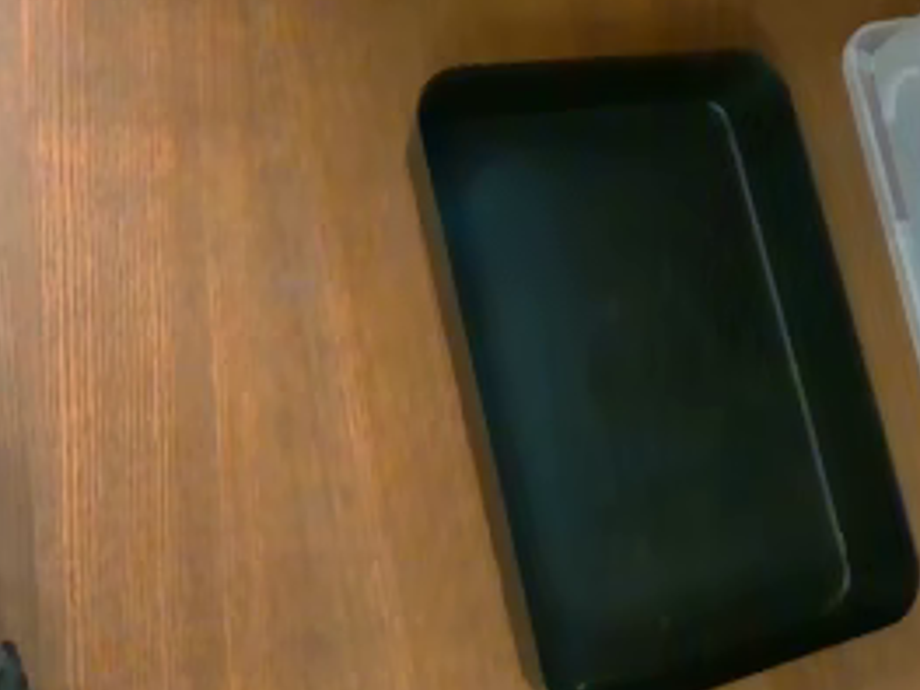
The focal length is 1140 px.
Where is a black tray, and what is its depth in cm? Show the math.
Position in the image: (708, 541)
Edges: (581, 66), (741, 675)
Size in pixels = sqrt((741 - 581)^2 + (675 - 66)^2) = 630 px
Actual size ≈ 28.4 cm
Distance = focal length * actual size / size in pixels = 1140 * 28.4 / 630 = 51.4 cm
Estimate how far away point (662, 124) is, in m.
0.559
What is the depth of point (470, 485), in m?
0.477
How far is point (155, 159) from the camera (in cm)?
45.5
